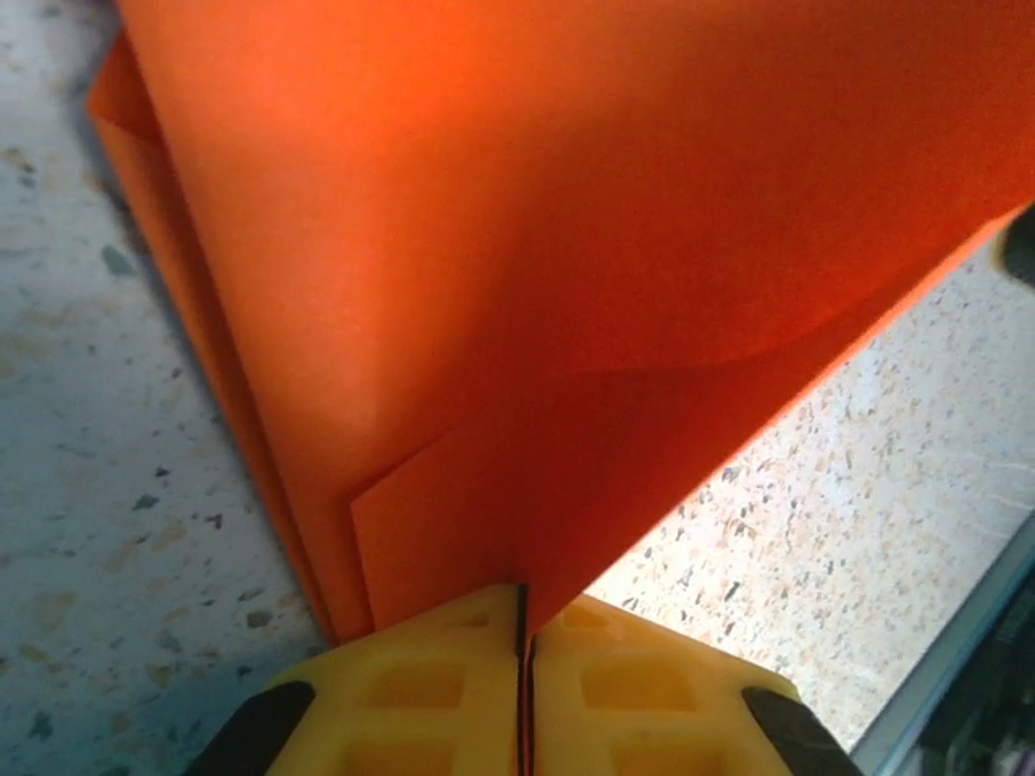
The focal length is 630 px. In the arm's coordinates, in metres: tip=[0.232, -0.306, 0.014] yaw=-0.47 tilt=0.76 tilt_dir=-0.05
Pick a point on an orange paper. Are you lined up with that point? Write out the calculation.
Orange paper: pixel (505, 262)
Going straight down, the gripper lands at: (510, 608)
Offset right in the picture ~ -0.007 m
Offset up in the picture ~ 0.051 m
Picture right, in the arm's axes = (cos(yaw), sin(yaw)) = (cos(-0.47), sin(-0.47)) = (0.892, -0.453)
Picture up, in the arm's axes = (-sin(yaw), cos(yaw)) = (0.453, 0.892)
Move = offset right * picture right + offset up * picture up = -0.007 * (0.892, -0.453) + 0.051 * (0.453, 0.892) = (0.017, 0.049) m
Goal = tip + move = (0.232, -0.306) + (0.017, 0.049) = (0.249, -0.257) m
Length of the move = sqrt(0.017**2 + 0.049**2) = 0.052 m
Lined up (within 0.02 m)? 0.052 >= 0.02, so no
